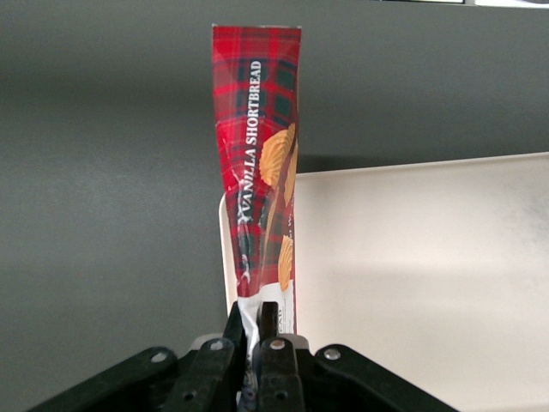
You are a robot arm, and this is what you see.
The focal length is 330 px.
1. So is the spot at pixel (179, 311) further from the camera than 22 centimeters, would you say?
yes
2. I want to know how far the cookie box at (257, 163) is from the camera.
The cookie box at (257, 163) appears at a camera distance of 13.0 centimeters.
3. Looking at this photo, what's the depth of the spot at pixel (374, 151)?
From the viewpoint of this photo, the spot at pixel (374, 151) is 35.2 centimeters away.
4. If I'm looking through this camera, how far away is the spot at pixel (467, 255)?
From the viewpoint of this photo, the spot at pixel (467, 255) is 35.0 centimeters away.
